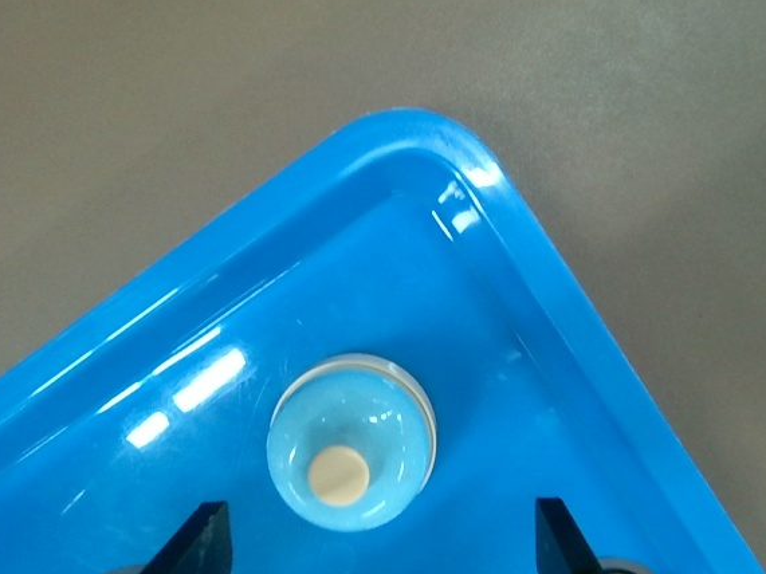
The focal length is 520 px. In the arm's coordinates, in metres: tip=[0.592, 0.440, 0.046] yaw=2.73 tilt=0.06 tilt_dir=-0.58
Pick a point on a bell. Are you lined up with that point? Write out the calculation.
Bell: at (350, 449)
Where the gripper would land: (384, 497)
Error right in the picture ≈ -0.009 m
Error up in the picture ≈ 0.019 m
Picture right, in the arm's axes = (cos(yaw), sin(yaw)) = (cos(2.73), sin(2.73)) = (-0.916, 0.400)
Picture up, in the arm's axes = (-sin(yaw), cos(yaw)) = (-0.400, -0.916)
Move = error right * picture right + error up * picture up = -0.009 * (-0.916, 0.400) + 0.019 * (-0.400, -0.916) = (0.001, -0.021) m
Target = tip + move = (0.592, 0.440) + (0.001, -0.021) = (0.593, 0.419) m
Length of the move = sqrt(0.001^2 + (-0.021)^2) = 0.021 m
Lined up (within 0.02 m)? 0.021 >= 0.02, so no
